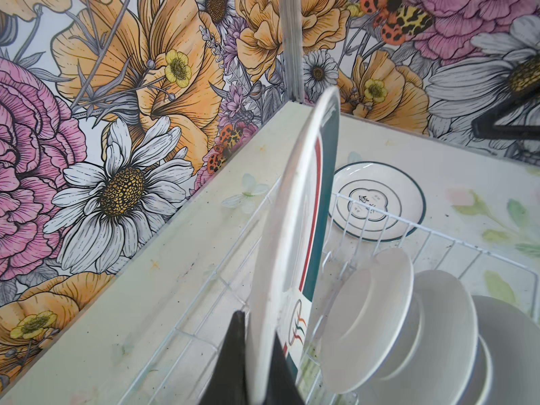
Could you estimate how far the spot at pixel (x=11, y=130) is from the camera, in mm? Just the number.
282
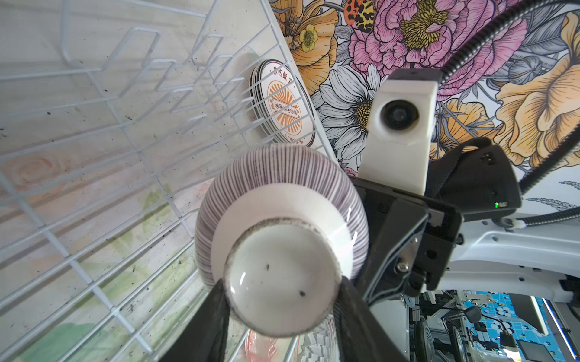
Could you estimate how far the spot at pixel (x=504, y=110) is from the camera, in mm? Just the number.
479
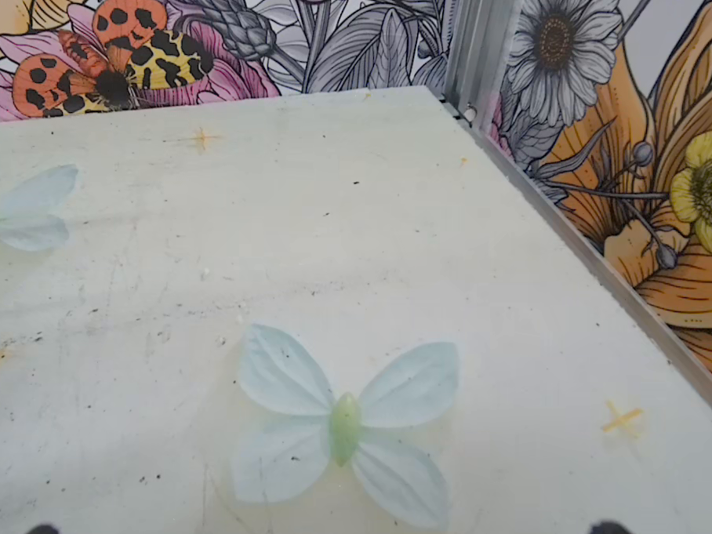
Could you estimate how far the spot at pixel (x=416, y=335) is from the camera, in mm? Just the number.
264
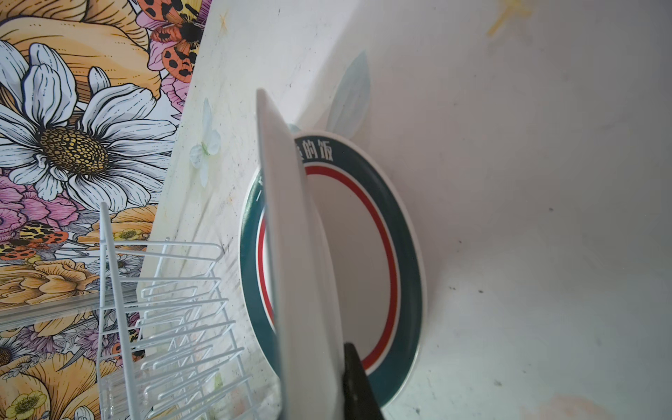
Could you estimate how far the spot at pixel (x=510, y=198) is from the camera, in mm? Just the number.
103
